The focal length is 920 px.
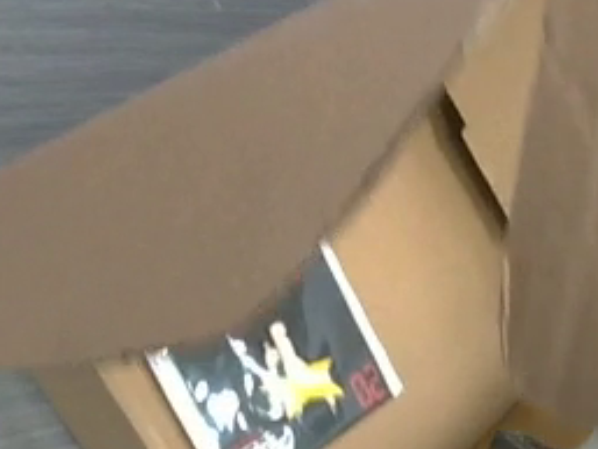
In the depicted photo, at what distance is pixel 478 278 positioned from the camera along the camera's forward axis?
16.40 inches

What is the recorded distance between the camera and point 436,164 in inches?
16.58

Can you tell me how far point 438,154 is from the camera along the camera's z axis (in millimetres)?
423

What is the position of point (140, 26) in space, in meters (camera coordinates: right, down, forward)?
(-0.060, -0.074, 0.356)

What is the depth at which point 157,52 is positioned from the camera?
357 mm

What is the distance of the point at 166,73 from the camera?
35.7cm

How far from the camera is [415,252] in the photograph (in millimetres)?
400

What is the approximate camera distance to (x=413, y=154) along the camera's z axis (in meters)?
0.414

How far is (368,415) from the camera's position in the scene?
36.3 cm

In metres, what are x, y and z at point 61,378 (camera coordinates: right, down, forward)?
(-0.074, 0.047, 0.277)

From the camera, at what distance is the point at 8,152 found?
31.3 cm
